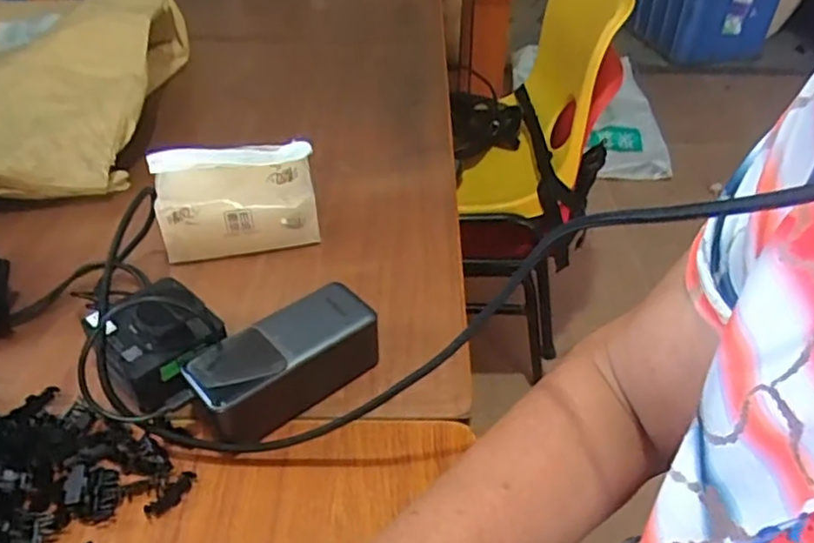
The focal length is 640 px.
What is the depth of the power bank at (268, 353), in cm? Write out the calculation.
Opposite edges: (199, 417), (372, 308)
True size ≈ 14.2 cm
Apparent size = √((372 − 199)² + (417 − 308)²) = 204 px
Depth = focal length × true size ÷ apparent size = 640 × 14.2 ÷ 204 = 44.5 cm
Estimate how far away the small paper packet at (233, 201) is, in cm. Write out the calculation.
Opposite edges: (154, 209), (313, 187)
True size ≈ 13.7 cm
Apparent size = √((313 − 154)² + (209 − 187)²) = 161 px
Depth = focal length × true size ÷ apparent size = 640 × 13.7 ÷ 161 = 54.5 cm
